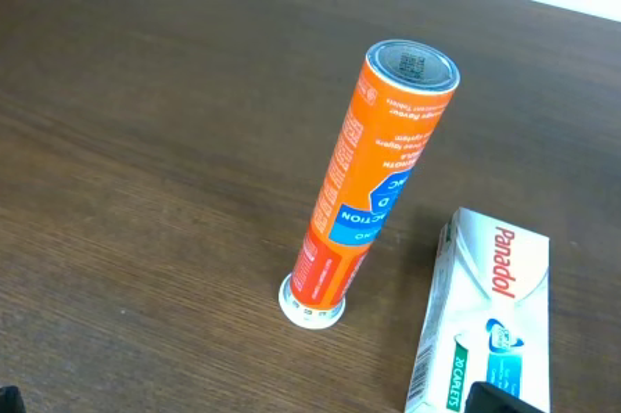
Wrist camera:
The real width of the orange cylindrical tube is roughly 1.1 inches.
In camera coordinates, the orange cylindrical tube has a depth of 5.1 inches.
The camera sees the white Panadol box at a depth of 8.1 inches.
